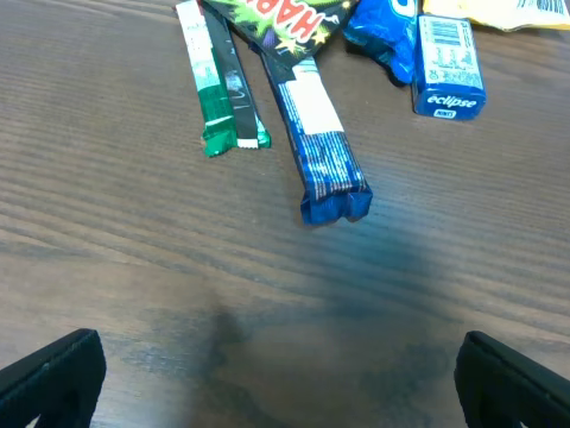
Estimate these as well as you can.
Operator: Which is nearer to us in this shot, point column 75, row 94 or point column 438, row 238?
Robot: Point column 438, row 238.
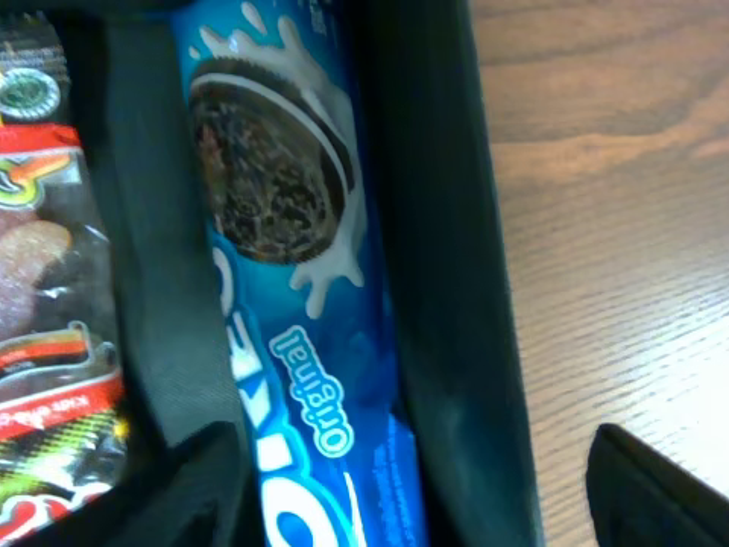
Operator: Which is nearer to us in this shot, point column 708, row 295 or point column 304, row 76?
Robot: Point column 304, row 76.
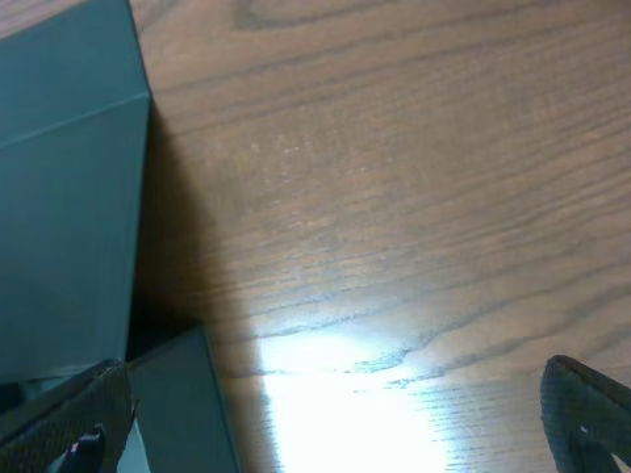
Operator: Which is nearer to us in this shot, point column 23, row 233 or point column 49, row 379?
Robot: Point column 49, row 379.
